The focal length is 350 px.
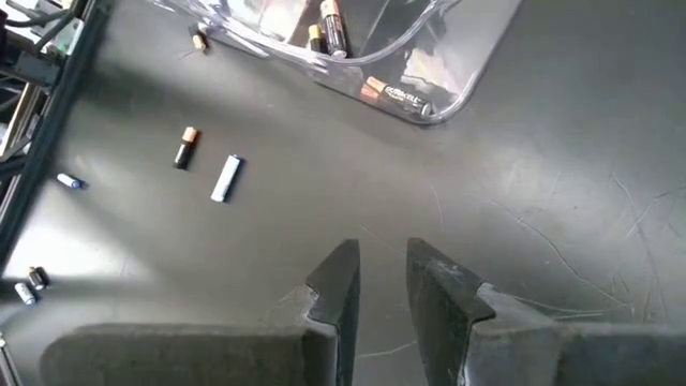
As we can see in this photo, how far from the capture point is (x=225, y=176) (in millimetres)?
320

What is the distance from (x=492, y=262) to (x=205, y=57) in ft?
1.15

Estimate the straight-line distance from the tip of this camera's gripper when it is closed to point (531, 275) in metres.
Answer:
0.12

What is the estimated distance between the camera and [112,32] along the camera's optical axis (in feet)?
1.60

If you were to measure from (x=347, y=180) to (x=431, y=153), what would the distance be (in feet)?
0.21

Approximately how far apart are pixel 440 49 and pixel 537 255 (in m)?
0.15

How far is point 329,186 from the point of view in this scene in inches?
10.44

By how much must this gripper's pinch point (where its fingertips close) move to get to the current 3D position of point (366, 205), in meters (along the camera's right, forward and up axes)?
(0.004, 0.138, 0.011)

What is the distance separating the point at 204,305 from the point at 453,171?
0.791 ft

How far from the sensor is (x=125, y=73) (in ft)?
1.46

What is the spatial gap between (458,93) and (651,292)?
0.483ft

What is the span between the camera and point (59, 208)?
45.9 cm

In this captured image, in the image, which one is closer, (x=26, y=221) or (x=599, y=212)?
(x=599, y=212)

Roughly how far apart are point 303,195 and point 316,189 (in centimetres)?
1.3

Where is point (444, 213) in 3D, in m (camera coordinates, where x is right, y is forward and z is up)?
(0.062, 0.219, -0.012)

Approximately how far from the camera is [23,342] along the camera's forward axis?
0.44m

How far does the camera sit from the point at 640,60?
0.18 metres

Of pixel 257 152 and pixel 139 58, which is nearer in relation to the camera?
pixel 257 152

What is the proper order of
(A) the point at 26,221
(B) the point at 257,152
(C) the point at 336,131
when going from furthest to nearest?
(A) the point at 26,221 > (B) the point at 257,152 > (C) the point at 336,131

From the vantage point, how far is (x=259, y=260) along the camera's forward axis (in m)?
0.29

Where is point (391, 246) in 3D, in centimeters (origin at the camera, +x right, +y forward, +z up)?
(3.1, 23.2, -3.4)

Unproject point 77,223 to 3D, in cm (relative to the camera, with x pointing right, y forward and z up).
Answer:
(-33.6, 43.1, -3.6)

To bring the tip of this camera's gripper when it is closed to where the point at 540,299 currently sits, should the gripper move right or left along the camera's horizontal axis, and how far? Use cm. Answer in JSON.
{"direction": "right", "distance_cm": 9.5}

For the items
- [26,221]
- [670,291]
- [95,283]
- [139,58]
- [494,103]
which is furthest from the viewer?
[26,221]

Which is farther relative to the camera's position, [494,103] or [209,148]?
[209,148]

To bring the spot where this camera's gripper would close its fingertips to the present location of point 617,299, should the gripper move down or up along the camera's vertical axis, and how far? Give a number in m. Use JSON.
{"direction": "down", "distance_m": 0.034}

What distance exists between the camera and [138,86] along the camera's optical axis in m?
0.42
